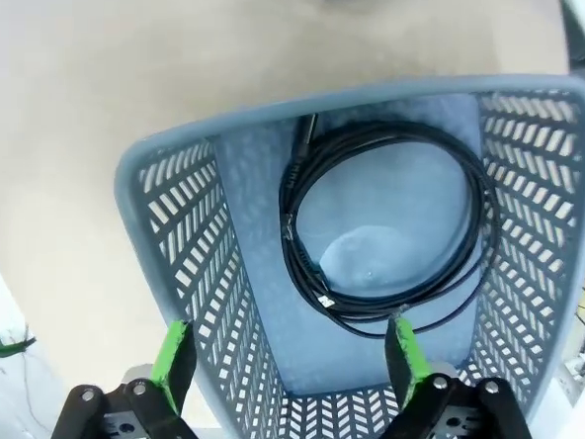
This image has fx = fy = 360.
### Work out how far the surface at x=210, y=301 is from the camera's viewpoint.
(a) 78.5 centimetres (b) 20.4 centimetres (c) 40.0 centimetres
b

### The surface at x=485, y=61 or the surface at x=538, y=119, which one's closer?
(a) the surface at x=538, y=119 (b) the surface at x=485, y=61
a

### how far away is the surface at x=435, y=142 from the camera in this shot
(a) 46.3 centimetres (b) 23.4 centimetres
b

### Say the depth of the surface at x=384, y=301.
(a) 136.4 centimetres (b) 49.2 centimetres (c) 29.5 centimetres (d) 81.9 centimetres
c

### Could you tell me how far apart the surface at x=210, y=301 and the surface at x=538, y=119 really are?
(a) 21.9 centimetres (b) 12.7 centimetres
a

### Camera-to-surface at x=376, y=191 range?
(a) 26.0 centimetres (b) 87.9 centimetres (c) 161.5 centimetres (d) 47.8 centimetres
a

### Can you tell how far the surface at x=460, y=66 is from the camera?
(a) 22.4 centimetres (b) 34.7 centimetres
a

